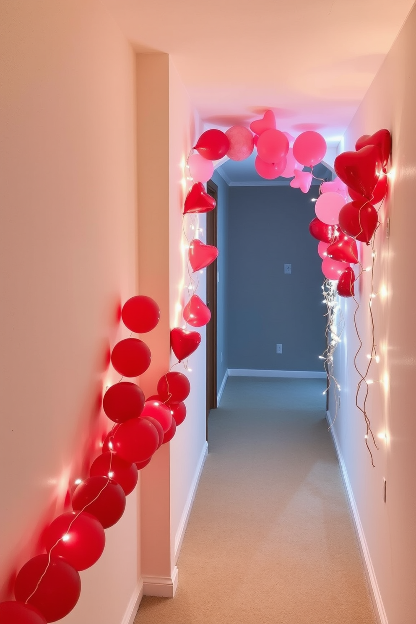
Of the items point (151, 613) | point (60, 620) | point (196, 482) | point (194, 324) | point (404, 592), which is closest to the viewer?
point (60, 620)

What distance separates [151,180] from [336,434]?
2.76m

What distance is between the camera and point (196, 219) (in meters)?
3.16

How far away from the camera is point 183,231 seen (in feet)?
9.13

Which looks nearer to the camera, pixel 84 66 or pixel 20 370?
pixel 20 370

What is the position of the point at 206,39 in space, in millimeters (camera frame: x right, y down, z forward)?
(-7, -1049, 2090)

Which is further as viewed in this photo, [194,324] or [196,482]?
[196,482]

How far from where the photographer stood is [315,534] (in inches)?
119

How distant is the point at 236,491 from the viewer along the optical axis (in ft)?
11.6

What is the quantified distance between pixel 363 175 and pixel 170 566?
1.89 m

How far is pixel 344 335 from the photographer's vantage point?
147 inches

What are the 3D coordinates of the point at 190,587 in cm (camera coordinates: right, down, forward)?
(-8, 129, 254)

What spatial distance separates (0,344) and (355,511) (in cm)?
255

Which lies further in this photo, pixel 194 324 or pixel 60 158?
pixel 194 324

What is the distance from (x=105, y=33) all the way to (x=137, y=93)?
46 centimetres

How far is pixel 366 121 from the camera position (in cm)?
271

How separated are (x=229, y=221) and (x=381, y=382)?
4.37 metres

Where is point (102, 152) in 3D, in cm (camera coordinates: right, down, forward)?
(-35, -54, 182)

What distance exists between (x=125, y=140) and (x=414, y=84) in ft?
3.46

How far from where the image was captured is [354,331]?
321cm

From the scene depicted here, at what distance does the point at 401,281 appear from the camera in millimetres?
1931

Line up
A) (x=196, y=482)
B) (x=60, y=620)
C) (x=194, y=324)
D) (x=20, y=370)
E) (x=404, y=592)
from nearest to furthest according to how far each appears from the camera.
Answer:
(x=20, y=370), (x=60, y=620), (x=404, y=592), (x=194, y=324), (x=196, y=482)

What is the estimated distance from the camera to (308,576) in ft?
8.58
